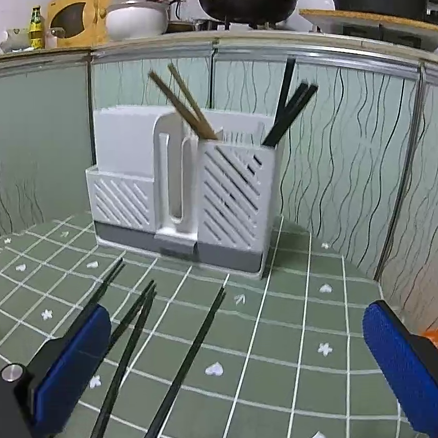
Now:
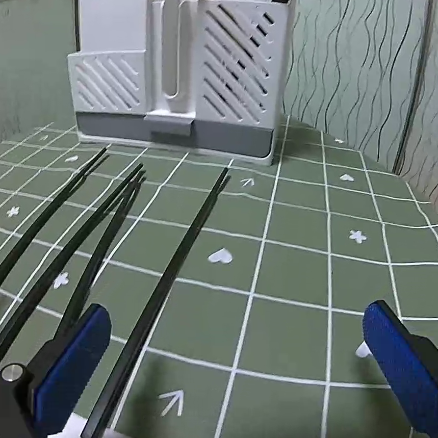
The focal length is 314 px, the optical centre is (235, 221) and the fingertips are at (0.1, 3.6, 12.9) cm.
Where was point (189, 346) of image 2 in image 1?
[189, 435]
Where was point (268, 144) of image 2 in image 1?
[258, 263]
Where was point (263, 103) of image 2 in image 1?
[253, 232]
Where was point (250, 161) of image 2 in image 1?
[243, 276]
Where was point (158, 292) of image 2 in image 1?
[168, 397]
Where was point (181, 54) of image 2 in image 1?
[184, 184]
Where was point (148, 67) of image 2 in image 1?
[156, 194]
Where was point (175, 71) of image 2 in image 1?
[179, 198]
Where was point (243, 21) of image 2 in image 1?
[237, 162]
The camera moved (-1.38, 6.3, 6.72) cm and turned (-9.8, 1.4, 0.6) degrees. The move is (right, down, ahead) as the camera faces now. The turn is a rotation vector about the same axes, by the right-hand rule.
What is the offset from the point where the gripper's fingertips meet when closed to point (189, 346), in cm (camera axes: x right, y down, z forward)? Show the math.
Match in image 1: (189, 435)
Lens distortion: too large to triangulate
Depth by eye ≈ 15.5 cm
Right of the camera ≈ -2.4 cm
Down from the camera ≈ 6.6 cm
From the fingertips = (right, down, depth) − fingertips = (-2.4, 6.6, 15.5) − (0.1, 3.6, 12.9) = (-2.5, 3.0, 2.6) cm
Would the fingertips close on that exact spot? no
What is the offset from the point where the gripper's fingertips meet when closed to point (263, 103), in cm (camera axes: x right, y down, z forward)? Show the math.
Match in image 1: (253, 232)
Lens distortion: too large to triangulate
Depth by eye ≈ 27.9 cm
Right of the camera ≈ 2.7 cm
Down from the camera ≈ -11.1 cm
From the fingertips = (right, down, depth) − fingertips = (2.7, -11.1, 27.9) − (0.1, 3.6, 12.9) = (2.6, -14.7, 15.0) cm
Would the fingertips close on that exact spot? no
